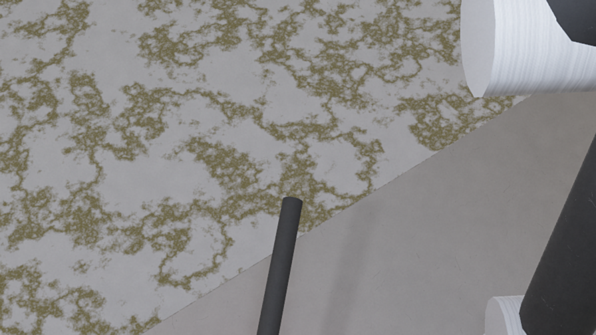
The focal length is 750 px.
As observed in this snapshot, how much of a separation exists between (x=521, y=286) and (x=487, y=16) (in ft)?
1.722

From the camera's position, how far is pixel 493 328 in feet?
2.373

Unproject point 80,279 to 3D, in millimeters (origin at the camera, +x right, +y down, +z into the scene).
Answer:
(-504, 260, 1742)

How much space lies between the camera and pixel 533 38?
1.397 ft

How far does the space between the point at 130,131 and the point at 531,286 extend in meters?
1.499

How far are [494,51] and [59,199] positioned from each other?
5.286 ft

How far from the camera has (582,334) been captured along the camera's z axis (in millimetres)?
639

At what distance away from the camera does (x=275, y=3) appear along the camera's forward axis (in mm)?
2250

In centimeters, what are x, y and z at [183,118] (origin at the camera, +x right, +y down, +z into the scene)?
(-30.7, -13.1, 200.7)

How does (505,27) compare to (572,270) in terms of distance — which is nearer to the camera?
(505,27)

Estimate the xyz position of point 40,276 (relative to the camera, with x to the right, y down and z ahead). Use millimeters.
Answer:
(-599, 253, 1749)

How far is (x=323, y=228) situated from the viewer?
0.934 meters

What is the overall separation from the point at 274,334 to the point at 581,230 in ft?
1.054

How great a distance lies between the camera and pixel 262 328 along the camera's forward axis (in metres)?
0.735

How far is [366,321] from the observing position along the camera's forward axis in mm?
863

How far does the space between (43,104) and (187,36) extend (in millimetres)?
448

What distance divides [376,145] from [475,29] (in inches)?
58.35

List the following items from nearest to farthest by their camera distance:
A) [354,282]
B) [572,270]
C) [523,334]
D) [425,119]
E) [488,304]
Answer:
[572,270]
[523,334]
[488,304]
[354,282]
[425,119]

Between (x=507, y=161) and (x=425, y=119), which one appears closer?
(x=507, y=161)

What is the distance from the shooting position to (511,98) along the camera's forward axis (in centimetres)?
202.8

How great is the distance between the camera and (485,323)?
0.753m

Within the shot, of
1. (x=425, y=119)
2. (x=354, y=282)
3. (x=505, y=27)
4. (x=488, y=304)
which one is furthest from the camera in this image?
(x=425, y=119)

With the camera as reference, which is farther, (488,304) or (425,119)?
(425,119)
